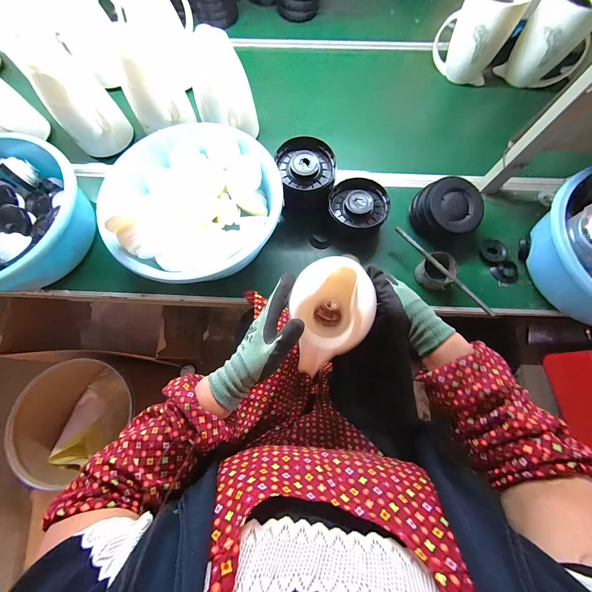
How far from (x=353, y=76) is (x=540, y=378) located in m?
1.14

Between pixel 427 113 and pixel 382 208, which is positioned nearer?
pixel 382 208

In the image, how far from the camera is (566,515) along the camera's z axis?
0.745ft

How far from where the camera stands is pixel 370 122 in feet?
3.27

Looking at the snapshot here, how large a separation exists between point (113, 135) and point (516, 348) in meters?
1.25

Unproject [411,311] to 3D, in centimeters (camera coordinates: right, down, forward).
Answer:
(17.3, 2.4, 37.4)

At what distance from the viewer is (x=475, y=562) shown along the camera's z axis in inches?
7.63

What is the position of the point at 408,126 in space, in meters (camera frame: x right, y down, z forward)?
(0.454, -0.684, 1.008)

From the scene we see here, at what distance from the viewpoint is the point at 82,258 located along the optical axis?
0.60m

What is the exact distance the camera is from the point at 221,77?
1.872 feet

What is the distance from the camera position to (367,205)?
59.1 centimetres

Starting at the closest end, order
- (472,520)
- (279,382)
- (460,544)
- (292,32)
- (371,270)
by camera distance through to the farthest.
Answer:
(460,544) < (472,520) < (371,270) < (279,382) < (292,32)

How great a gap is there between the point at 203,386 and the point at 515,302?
716 millimetres

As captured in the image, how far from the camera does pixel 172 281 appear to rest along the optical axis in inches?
20.10

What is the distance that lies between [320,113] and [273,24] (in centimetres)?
38.9

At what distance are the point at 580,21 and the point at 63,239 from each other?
1.38m

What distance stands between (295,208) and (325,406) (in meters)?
0.45

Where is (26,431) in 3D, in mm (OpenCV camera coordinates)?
(-878, 442, 816)

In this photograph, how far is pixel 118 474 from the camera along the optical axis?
0.27 m

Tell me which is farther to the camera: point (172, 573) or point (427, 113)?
point (427, 113)

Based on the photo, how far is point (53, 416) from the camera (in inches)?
35.68

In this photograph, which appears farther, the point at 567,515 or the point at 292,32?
the point at 292,32

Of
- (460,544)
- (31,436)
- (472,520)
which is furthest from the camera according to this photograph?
(31,436)
